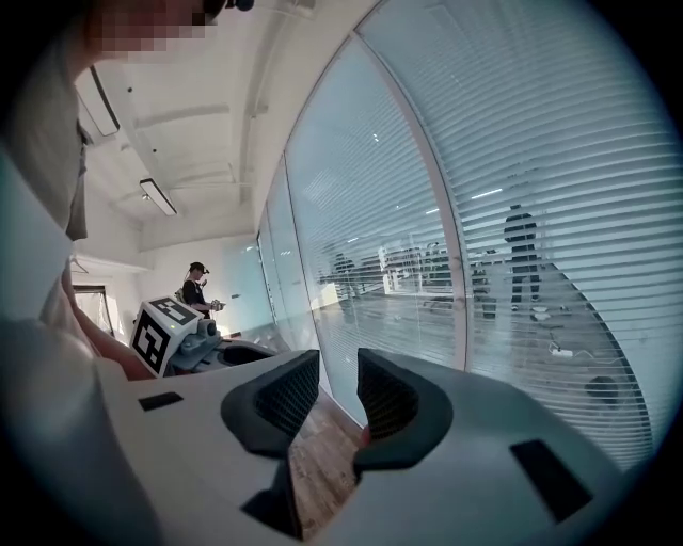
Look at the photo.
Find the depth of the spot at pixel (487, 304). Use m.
I'd estimate 0.331 m.

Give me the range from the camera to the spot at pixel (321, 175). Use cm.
The depth is 86.5 cm.

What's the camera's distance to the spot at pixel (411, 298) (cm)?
Roughly 52.5 cm from the viewpoint.

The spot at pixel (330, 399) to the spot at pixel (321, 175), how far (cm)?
About 194.0 cm.

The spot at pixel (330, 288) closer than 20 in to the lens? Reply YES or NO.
NO

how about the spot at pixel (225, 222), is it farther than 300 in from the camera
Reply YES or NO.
NO

